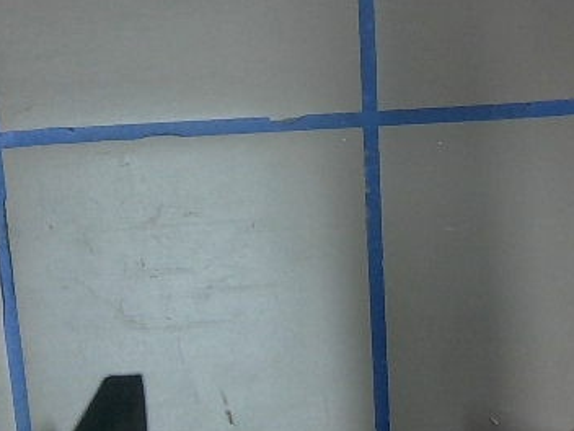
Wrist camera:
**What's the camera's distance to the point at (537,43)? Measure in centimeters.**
46.7 centimeters

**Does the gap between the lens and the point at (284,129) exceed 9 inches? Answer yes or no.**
yes

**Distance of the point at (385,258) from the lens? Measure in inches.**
19.4 inches

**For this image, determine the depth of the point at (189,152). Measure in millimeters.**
485 millimeters

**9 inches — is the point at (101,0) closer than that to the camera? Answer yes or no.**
no

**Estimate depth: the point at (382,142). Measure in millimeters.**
480 millimeters

